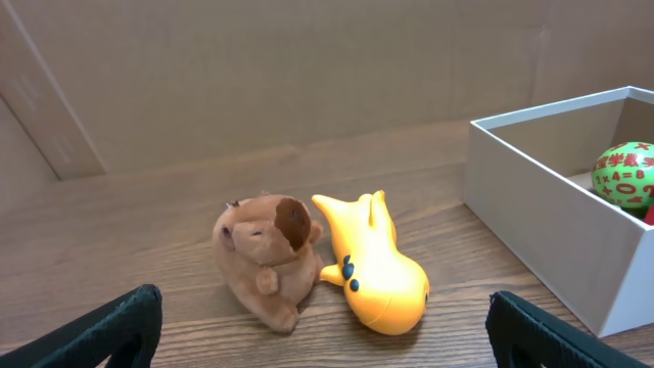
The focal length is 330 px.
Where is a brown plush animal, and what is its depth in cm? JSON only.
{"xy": [267, 233], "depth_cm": 24.5}
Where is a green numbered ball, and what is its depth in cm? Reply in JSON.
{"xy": [623, 170], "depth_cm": 31.1}
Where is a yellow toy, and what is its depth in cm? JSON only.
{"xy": [380, 276], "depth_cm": 23.8}
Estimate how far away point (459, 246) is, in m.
0.331
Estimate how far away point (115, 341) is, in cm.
7.4
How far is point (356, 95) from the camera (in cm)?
57.3
